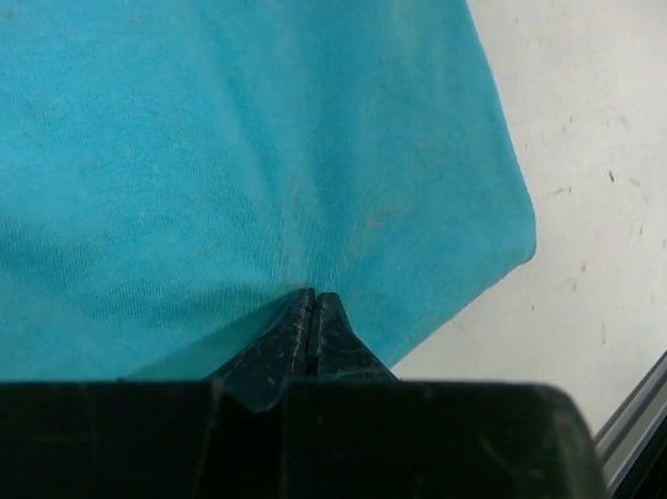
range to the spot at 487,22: 22.5 cm
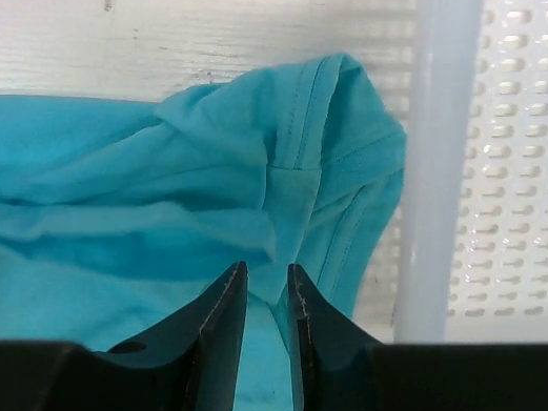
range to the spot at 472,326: 21.8 cm
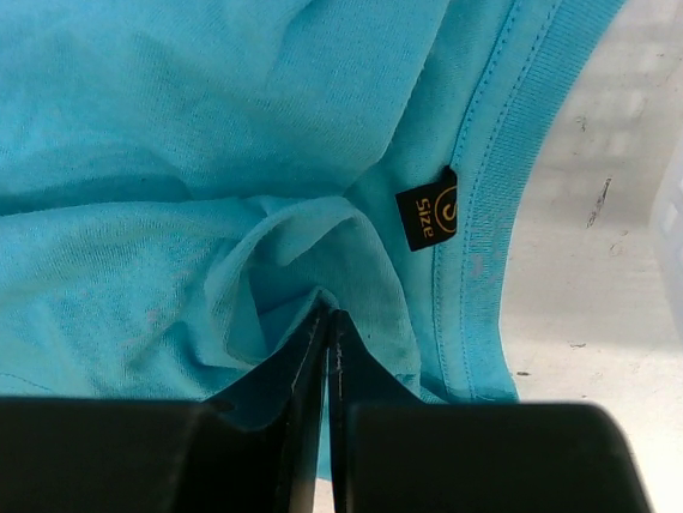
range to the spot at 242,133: 10.9 cm
